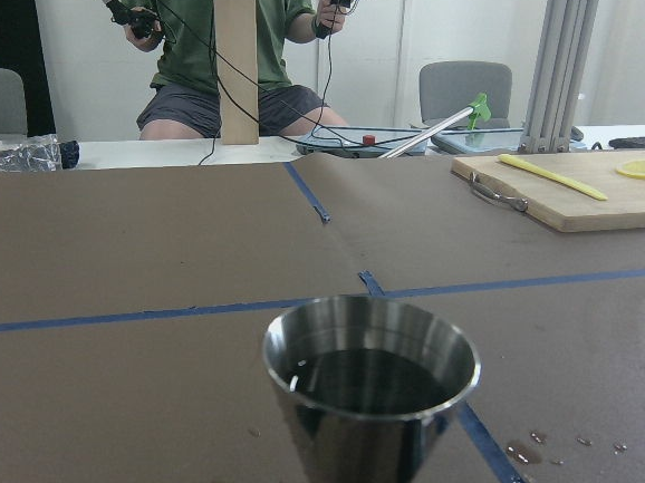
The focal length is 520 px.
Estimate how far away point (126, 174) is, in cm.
68.2
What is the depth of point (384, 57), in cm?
261.4
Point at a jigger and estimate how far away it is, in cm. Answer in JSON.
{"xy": [373, 374], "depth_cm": 13.9}
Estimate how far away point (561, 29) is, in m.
0.702
